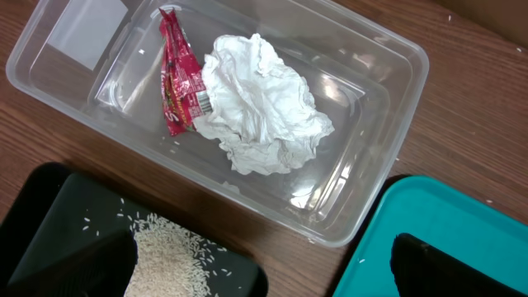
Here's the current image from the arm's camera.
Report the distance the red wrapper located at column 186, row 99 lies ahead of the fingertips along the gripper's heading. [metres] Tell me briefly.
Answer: 0.223 m in the pointing direction.
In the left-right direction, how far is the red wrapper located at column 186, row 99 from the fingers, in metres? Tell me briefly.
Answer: Best guess: 0.087 m to the left.
